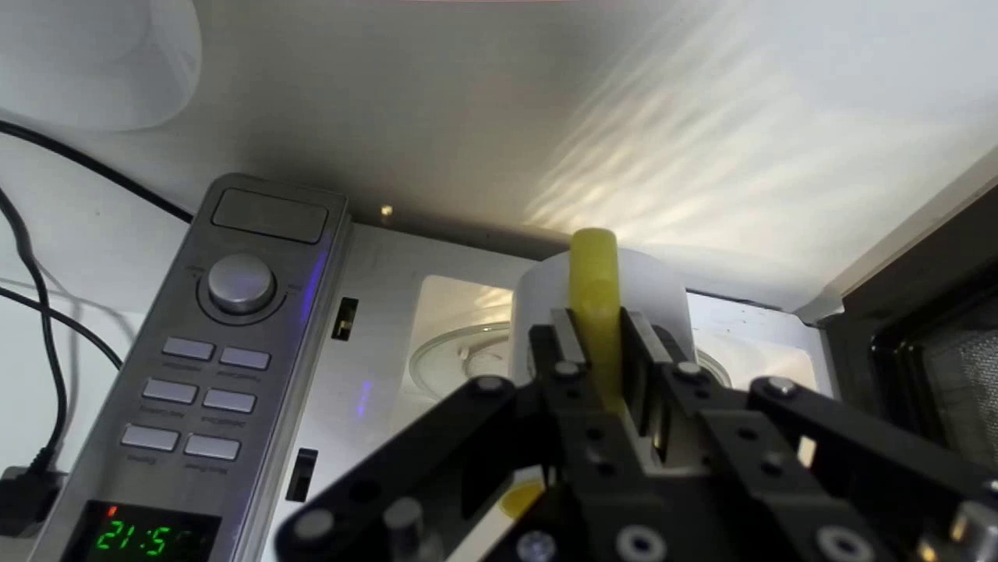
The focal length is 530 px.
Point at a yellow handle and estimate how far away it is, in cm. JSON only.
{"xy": [594, 275], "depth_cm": 17.1}
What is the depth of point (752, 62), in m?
0.23
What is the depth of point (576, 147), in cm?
29.0
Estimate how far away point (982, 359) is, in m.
0.28
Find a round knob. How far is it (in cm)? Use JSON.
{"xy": [240, 278], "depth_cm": 27.3}
